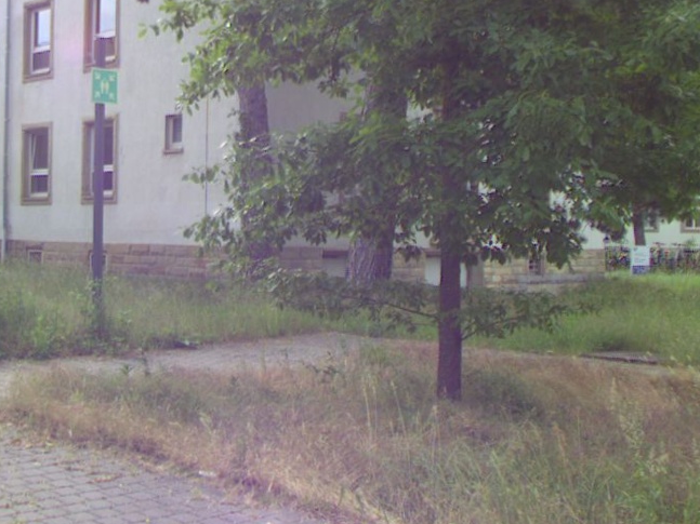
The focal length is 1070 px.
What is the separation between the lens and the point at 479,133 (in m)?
7.78

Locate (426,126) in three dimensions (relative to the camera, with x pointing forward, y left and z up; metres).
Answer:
(7.73, -0.51, 0.91)

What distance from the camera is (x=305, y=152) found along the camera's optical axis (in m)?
7.64

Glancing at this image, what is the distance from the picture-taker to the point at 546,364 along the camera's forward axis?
10.7m

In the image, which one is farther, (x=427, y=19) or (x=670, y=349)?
(x=670, y=349)

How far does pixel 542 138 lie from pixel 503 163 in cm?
38

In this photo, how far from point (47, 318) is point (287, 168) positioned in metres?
5.13

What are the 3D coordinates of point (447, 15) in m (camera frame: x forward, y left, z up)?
(8.98, -0.75, 1.91)

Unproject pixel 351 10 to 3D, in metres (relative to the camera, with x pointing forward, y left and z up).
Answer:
(8.73, 0.01, 1.93)

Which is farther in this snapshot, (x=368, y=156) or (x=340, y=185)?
(x=340, y=185)

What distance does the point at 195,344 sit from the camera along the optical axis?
42.4 ft

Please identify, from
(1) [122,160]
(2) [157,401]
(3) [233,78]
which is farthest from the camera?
(1) [122,160]

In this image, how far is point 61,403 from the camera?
7782 millimetres

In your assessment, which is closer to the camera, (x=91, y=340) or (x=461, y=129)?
(x=461, y=129)

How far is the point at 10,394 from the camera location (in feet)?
26.6

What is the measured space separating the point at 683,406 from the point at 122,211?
2032 cm

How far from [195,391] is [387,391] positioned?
180 cm

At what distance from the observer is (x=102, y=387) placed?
27.8 ft

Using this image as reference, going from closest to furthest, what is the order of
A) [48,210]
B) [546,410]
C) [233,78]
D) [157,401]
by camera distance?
[157,401]
[546,410]
[233,78]
[48,210]

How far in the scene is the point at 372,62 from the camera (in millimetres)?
8439

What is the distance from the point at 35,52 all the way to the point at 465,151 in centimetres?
2463

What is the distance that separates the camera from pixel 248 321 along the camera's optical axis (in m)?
14.1

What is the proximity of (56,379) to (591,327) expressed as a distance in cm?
740
